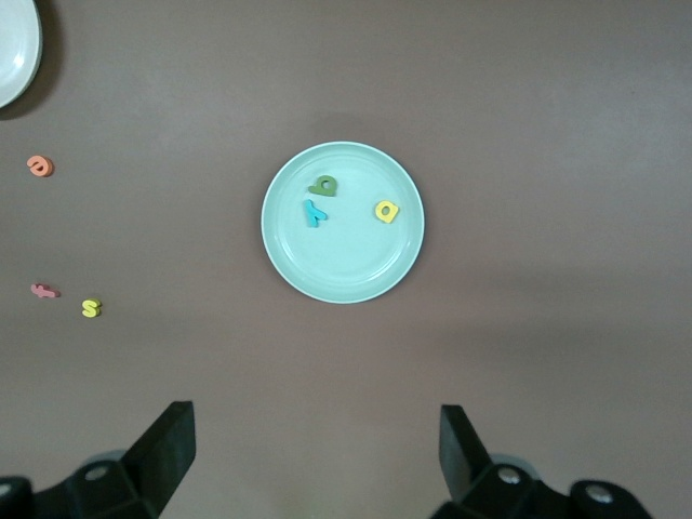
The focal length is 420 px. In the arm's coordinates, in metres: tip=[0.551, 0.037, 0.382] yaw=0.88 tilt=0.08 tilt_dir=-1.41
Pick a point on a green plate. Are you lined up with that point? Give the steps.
Green plate: at (346, 261)
Spot straight below the gripper: (352, 255)
Error right in the picture ≈ -0.008 m
Error up in the picture ≈ -0.007 m
Picture right, in the arm's axes = (cos(yaw), sin(yaw)) = (cos(0.88), sin(0.88)) = (0.637, 0.771)
Picture up, in the arm's axes = (-sin(yaw), cos(yaw)) = (-0.771, 0.637)
Move = error right · picture right + error up · picture up = -0.008 · (0.637, 0.771) + (-0.007) · (-0.771, 0.637) = (0.000, -0.011) m
Target = tip + move = (0.551, 0.037) + (0.000, -0.011) = (0.551, 0.026) m
Distance to move = √(0.000² + (-0.011)²) = 0.011 m
Lined up (within 0.02 m)? 0.011 < 0.02, so yes
